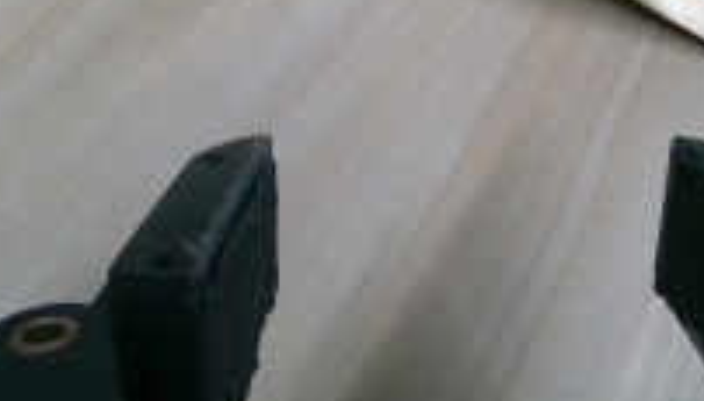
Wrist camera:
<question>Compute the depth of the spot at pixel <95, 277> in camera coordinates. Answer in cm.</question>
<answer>13.8</answer>
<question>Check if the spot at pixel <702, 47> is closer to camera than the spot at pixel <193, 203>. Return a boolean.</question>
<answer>False</answer>
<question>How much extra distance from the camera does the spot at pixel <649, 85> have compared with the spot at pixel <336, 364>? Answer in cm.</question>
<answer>2.6</answer>
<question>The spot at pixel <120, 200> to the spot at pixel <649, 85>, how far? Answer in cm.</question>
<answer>11.3</answer>
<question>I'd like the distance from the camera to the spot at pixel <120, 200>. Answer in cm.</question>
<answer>14.3</answer>
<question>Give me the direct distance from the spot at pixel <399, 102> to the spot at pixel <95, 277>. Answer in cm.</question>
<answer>6.6</answer>
